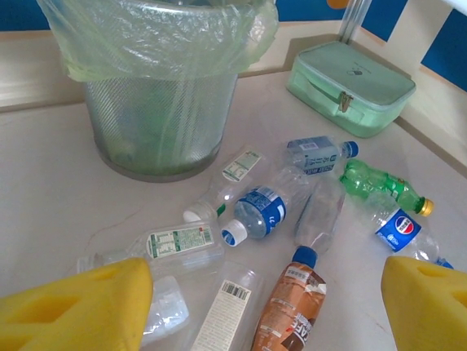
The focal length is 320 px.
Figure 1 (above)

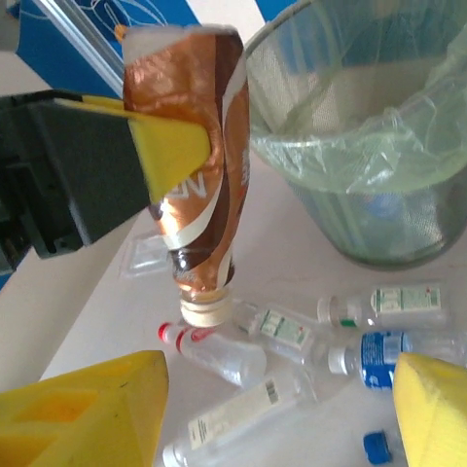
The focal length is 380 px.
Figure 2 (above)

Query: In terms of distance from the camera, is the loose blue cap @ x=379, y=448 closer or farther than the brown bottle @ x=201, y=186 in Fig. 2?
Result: farther
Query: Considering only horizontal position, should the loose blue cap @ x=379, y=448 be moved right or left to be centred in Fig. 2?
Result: left
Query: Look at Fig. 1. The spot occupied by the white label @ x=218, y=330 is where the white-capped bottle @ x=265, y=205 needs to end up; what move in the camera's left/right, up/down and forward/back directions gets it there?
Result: 4.8 centimetres to the left, 10.3 centimetres down, 12.3 centimetres back
